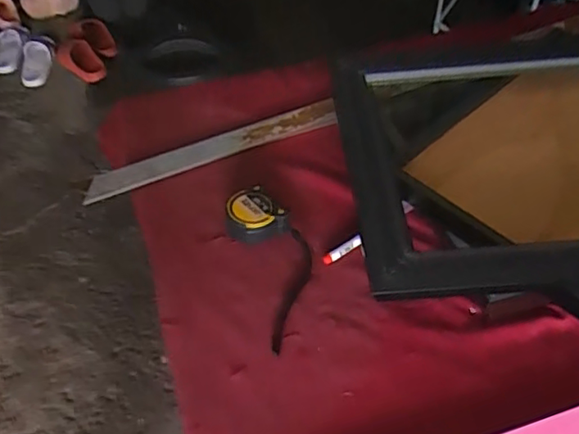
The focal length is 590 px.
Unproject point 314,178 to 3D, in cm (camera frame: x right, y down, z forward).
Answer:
(3.3, -5.0, 78.5)

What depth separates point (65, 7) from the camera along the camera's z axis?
2.46 m

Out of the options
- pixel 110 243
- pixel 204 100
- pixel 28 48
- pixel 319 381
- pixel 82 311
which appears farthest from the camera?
pixel 28 48

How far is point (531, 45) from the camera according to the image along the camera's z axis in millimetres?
974

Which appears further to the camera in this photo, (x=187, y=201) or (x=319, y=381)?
(x=187, y=201)

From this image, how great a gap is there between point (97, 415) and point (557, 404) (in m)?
1.09

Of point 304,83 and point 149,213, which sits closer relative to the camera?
point 149,213

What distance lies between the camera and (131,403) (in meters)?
1.36

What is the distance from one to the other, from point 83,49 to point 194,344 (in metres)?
1.76

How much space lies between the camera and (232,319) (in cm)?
65.6

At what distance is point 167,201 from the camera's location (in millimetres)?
770

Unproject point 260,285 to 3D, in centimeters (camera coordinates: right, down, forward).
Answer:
(-3.4, 7.8, 67.5)

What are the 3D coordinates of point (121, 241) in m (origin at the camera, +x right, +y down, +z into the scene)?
(-0.485, 0.070, 1.689)

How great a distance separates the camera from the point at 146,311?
1515 mm

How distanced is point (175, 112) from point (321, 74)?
0.23 metres

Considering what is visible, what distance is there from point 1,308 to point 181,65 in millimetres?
1134

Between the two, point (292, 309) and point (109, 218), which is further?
point (109, 218)

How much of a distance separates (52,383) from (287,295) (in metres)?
0.99

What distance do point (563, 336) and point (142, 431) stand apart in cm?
101.2

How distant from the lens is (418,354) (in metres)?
0.62

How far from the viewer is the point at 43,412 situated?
4.428ft

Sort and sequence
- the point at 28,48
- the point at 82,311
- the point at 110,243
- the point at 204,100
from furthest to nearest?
the point at 28,48
the point at 110,243
the point at 82,311
the point at 204,100

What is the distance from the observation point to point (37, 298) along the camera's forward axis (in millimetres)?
1569
